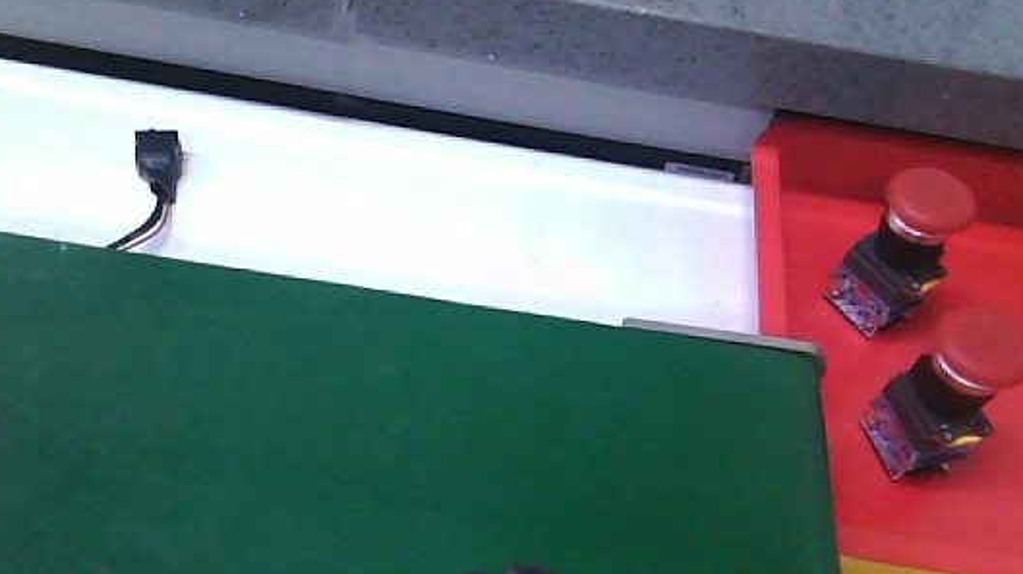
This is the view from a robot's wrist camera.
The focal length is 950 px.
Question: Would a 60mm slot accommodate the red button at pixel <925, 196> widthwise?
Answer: yes

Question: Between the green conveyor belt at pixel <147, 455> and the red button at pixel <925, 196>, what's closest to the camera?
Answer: the green conveyor belt

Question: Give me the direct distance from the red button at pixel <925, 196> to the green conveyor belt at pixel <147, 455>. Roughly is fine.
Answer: 13in

